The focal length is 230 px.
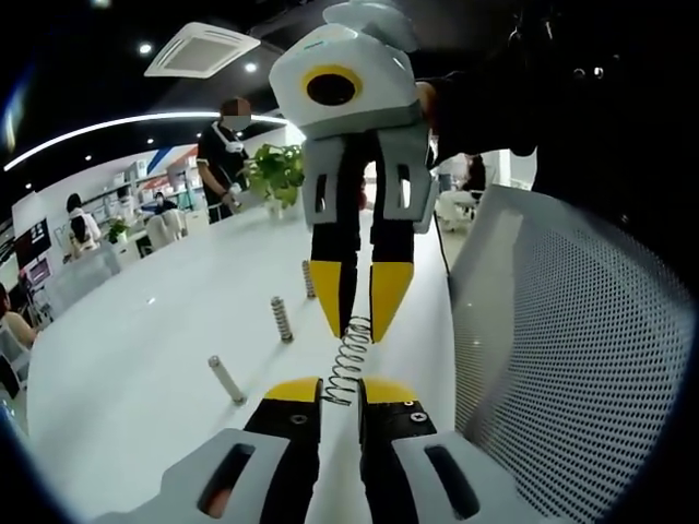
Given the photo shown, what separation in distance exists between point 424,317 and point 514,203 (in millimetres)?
194

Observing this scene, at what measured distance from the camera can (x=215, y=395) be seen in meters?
0.184

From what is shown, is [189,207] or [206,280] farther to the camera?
[189,207]

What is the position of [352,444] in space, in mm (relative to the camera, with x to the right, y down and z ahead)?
(4, 133, 140)

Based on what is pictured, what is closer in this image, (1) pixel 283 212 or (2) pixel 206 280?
(2) pixel 206 280

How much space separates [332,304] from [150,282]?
66.8 cm

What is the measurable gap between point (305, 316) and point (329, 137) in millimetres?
231

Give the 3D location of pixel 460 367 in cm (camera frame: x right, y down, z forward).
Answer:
(11.5, 9.9, 20.1)

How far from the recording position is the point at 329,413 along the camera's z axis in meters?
0.169

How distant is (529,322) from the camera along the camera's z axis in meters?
0.162

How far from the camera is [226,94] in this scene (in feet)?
9.820

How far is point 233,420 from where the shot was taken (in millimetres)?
159

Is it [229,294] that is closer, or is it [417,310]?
[417,310]

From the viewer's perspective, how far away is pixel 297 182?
2.662 ft

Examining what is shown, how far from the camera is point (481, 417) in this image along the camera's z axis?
0.143 metres

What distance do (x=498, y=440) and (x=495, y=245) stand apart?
0.243 metres

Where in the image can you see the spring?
(346, 359)

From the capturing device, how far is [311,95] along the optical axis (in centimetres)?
9.2
